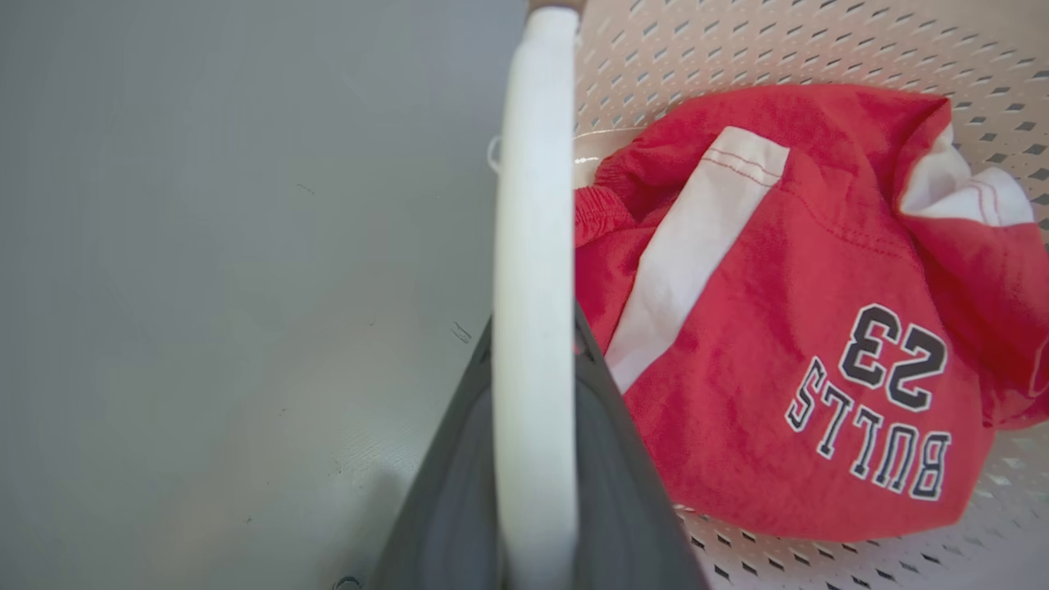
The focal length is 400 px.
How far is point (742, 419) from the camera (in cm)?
13.2
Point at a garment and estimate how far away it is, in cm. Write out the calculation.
Pixel: (814, 269)
Edges: (812, 86), (812, 537)
Apparent size = 537 - 86 = 451 px
Physical size ≈ 16.7 cm
Distance from the camera = focal length · physical size / apparent size = 400 · 16.7 / 451 = 14.8 cm
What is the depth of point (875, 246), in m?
0.139
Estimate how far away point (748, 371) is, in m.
0.134
